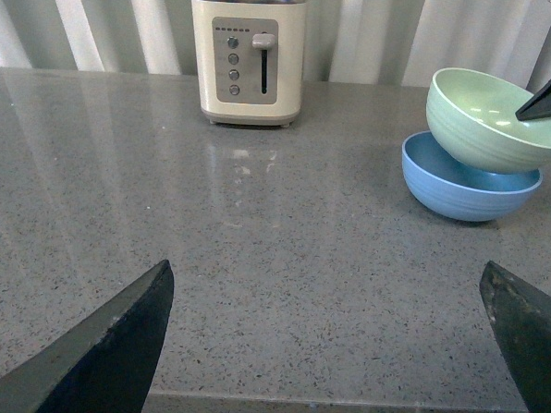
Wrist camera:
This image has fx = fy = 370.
What's the depth of the blue bowl at (460,191) in this frame?
A: 36.1 inches
B: 60.4 inches
C: 21.6 inches
D: 12.9 inches
Answer: D
I want to know the distance between the gripper fingertips and the green bowl at (472,105).
A: 29.3 inches
B: 15.0 inches
Answer: B
If I wanted my jaws lined up with the blue bowl at (460,191), how far would I slide sideways?
A: left: 5.7 inches
B: right: 5.7 inches
Answer: B
